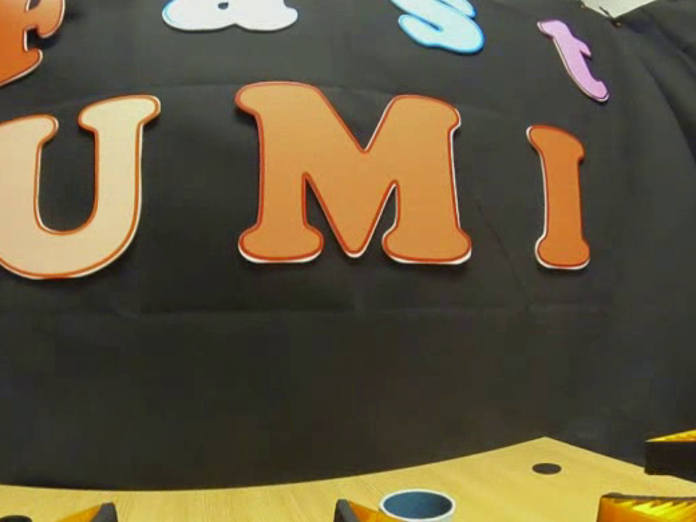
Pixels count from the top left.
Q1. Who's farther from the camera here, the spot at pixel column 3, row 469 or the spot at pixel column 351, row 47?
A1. the spot at pixel column 351, row 47

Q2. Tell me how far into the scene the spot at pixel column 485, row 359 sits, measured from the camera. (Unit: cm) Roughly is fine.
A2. around 78 cm

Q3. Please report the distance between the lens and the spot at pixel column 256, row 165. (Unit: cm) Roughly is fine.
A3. around 72 cm

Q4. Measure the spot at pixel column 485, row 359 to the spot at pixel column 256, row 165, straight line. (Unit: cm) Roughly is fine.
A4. around 58 cm

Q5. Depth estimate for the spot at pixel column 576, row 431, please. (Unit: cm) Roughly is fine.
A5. around 79 cm

